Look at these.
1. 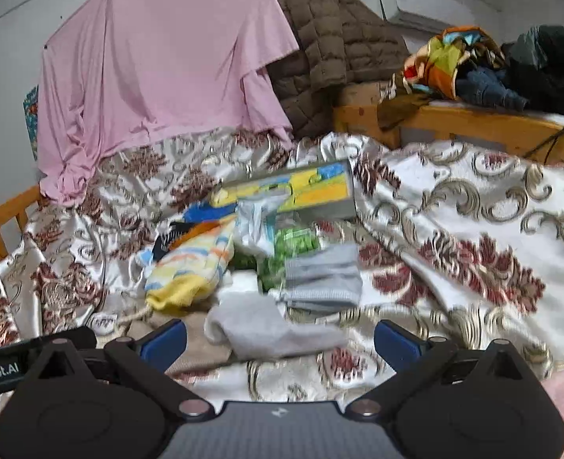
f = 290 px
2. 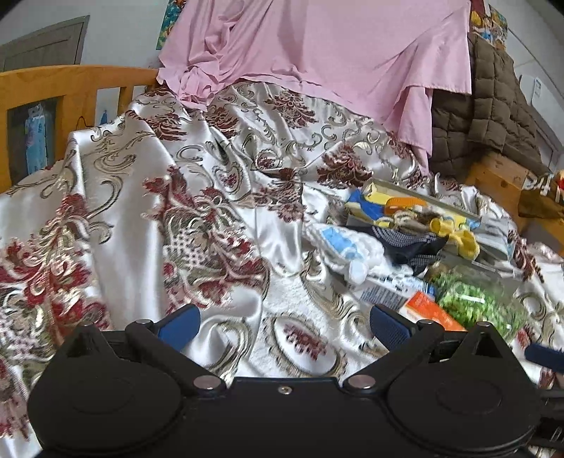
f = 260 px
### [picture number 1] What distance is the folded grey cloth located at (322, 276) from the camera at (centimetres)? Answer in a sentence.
It's about 31.5 centimeters away.

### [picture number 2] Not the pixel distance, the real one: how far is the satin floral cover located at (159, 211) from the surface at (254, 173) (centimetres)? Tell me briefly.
About 33.7 centimeters.

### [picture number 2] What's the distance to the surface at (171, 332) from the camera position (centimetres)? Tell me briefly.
10.4 centimeters, roughly.

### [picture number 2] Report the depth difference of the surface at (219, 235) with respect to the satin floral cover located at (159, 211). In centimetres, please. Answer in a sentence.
Depth difference is 8.4 centimeters.

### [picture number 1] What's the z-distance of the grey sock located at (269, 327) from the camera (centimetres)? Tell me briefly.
23.5 centimeters.

